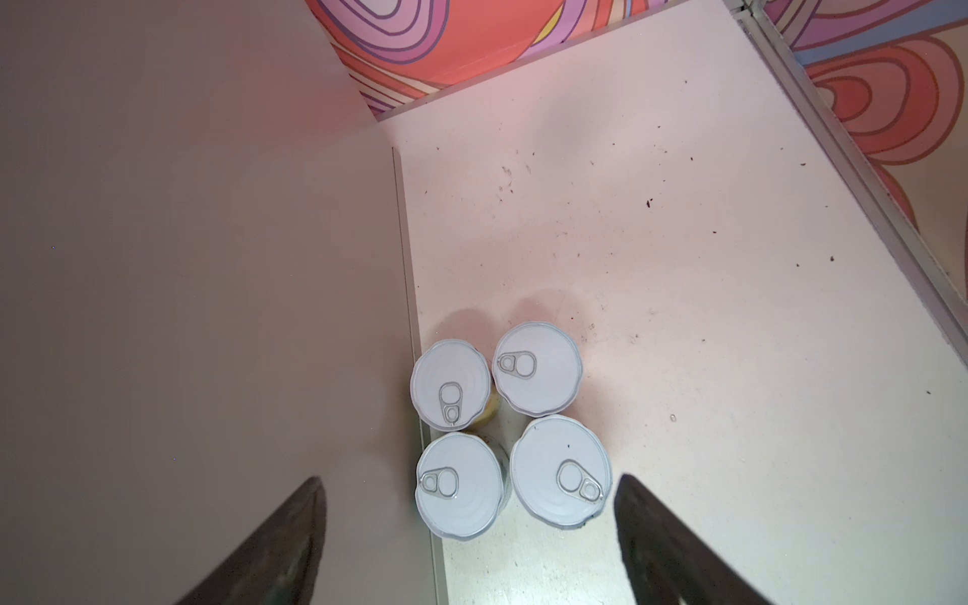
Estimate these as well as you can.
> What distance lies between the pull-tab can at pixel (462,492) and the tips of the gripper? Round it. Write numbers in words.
Twenty centimetres
